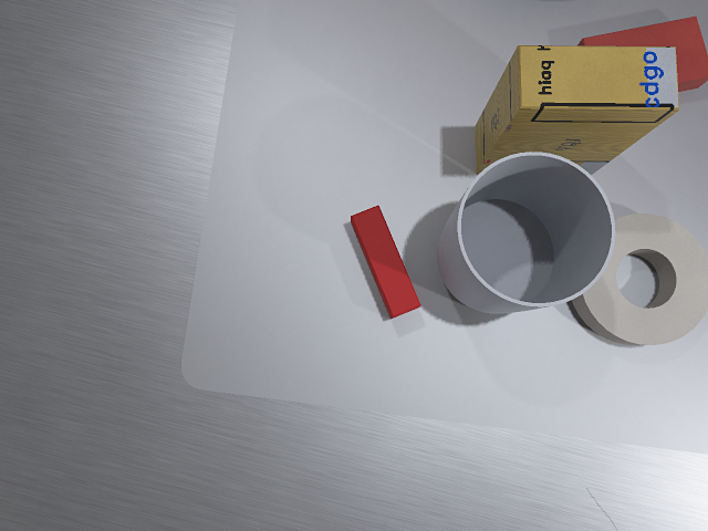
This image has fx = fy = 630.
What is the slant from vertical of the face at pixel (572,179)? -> 0 degrees
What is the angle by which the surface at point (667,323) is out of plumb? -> 90 degrees
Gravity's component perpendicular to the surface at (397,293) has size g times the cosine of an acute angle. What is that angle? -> 0 degrees
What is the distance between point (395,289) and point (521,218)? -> 83mm
